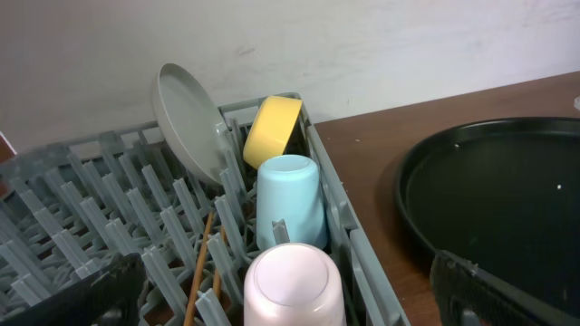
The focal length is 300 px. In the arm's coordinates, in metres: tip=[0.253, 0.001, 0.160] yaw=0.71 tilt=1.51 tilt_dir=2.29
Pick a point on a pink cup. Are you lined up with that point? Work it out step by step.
Pink cup: pixel (292, 285)
Spot straight below the gripper: below the image
Offset right in the image ≈ -0.011 m
Offset up in the image ≈ 0.047 m
Image right, in the arm's axes = (cos(yaw), sin(yaw)) = (cos(0.71), sin(0.71)) = (0.758, 0.652)
Image up, in the arm's axes = (-sin(yaw), cos(yaw)) = (-0.652, 0.758)
Move = offset right · image right + offset up · image up = -0.011 · (0.758, 0.652) + 0.047 · (-0.652, 0.758) = (-0.039, 0.028) m
Target = tip + move = (0.253, 0.001) + (-0.039, 0.028) = (0.214, 0.029) m
Length of the move = √((-0.039)² + 0.028²) = 0.048 m
Lined up (within 0.02 m)? 0.048 ≥ 0.02, so no
